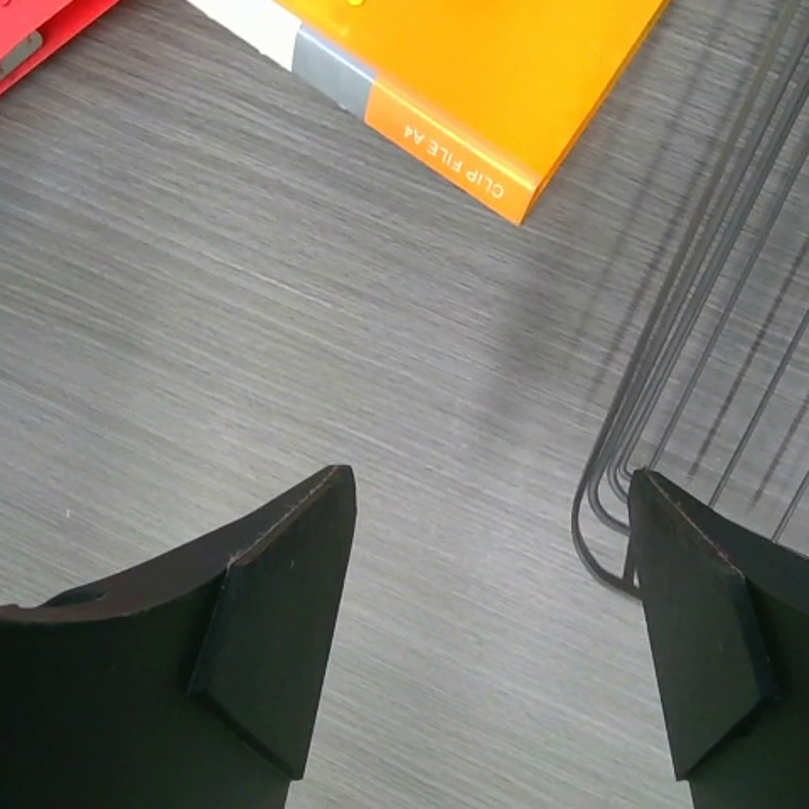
### How much more forward travel do the fingers need to be level with the orange file @ [499, 69], in cm?
20.5 centimetres.

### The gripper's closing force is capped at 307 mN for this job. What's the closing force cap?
307 mN

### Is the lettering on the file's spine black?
No, it's white.

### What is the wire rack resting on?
The grey streaked surface

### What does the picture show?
A dark two-jawed gripper is above a grey streaked surface with an orange clip file, a dark wire rack and part of a red object.

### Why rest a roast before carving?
Resting lets the juices settle so the meat stays moist when cut.

### how much do we shift the wrist sideways to center the fingers on the orange file @ [499, 69]
Answer in cm.
0.1 centimetres to the right.

